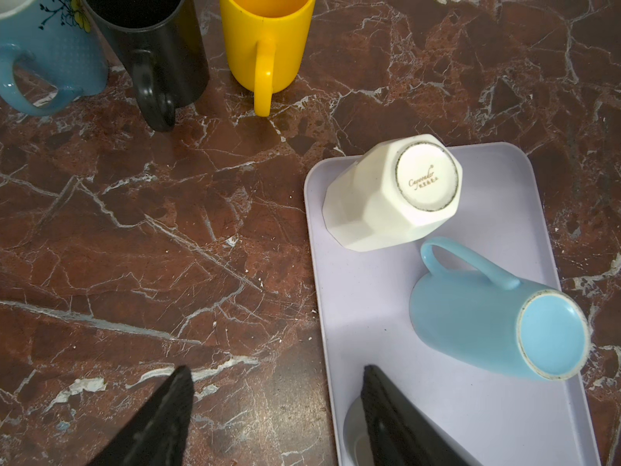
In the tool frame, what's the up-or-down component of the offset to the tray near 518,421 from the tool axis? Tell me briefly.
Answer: Approximately 204 mm down.
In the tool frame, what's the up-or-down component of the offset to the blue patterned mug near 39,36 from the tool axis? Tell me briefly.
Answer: Approximately 122 mm up.
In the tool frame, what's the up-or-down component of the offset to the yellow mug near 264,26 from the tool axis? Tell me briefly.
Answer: Approximately 131 mm up.
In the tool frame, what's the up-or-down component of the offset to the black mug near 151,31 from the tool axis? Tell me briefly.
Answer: Approximately 125 mm up.
